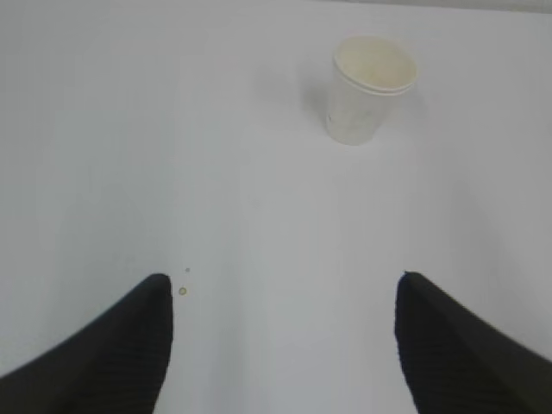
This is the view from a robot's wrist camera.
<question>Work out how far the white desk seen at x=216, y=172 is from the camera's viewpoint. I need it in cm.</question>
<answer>39.8 cm.</answer>
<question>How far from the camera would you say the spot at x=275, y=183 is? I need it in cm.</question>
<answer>40.0 cm.</answer>
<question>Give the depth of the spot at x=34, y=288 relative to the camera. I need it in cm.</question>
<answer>32.3 cm.</answer>
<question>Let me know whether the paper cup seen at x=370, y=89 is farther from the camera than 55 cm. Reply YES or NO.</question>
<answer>NO.</answer>
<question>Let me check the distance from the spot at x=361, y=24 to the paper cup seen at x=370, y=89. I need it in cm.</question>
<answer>22.5 cm.</answer>
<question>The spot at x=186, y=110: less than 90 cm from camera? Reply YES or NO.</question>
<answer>YES.</answer>
